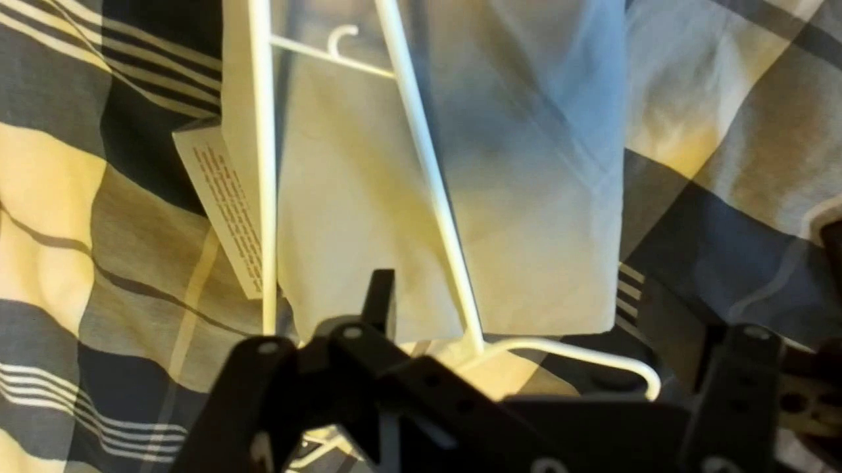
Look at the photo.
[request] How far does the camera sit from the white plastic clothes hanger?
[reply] Approximately 7.5 inches.
